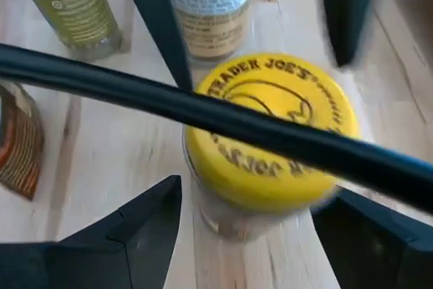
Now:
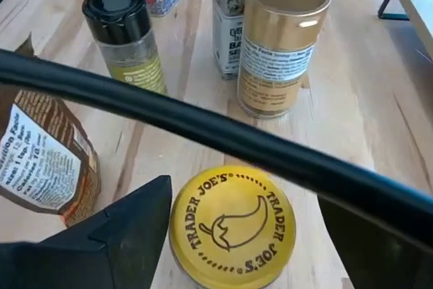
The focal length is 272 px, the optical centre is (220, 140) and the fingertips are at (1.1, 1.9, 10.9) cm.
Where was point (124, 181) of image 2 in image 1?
[72, 126]
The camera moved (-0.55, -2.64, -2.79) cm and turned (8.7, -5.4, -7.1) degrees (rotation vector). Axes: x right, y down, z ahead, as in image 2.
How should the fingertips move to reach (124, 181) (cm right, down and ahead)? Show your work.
Same point in image 1: (72, 126)
Lens distortion: small
Corrected for the turn = (72, 126) rotated by (-8.7, 5.4, 7.1) degrees = (104, 151)
Parallax in y = 151 - 181 = -30 px
Pixels from centre = 151 - 140 = 11 px
Depth = (focal length * move down - pixels from centre * move ahead) / parallax = (272 * (-2.64) - 11 * (-2.79)) / (-30) = (-718.08 - (-30.69)) / (-30) = -687.39 / (-30) = 22.9 cm
Right of the camera = (x - centre x) * depth / focal length = (124 - 220) * 22.9 / 272 = -8.1 cm
Down from the camera = (y - centre y) * depth / focal length = (181 - 140) * 22.9 / 272 = 3.5 cm
From the fingertips = (right, down, depth) - fingertips = (-8.1, 3.5, 22.9) - (1.1, 1.9, 10.9) = (-9.2, 1.6, 12.0) cm
If I closed now, would that point be between the fingertips? no
